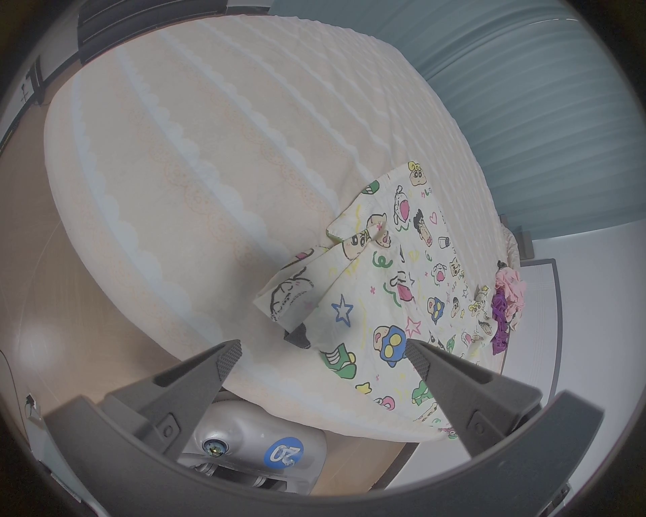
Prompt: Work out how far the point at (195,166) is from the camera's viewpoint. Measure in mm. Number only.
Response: 109

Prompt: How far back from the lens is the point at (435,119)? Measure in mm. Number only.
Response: 452

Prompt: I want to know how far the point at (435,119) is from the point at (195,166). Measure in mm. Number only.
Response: 742

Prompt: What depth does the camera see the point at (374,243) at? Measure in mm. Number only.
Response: 178

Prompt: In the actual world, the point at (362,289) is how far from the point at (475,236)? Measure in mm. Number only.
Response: 542

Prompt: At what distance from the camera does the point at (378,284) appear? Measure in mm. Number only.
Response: 169

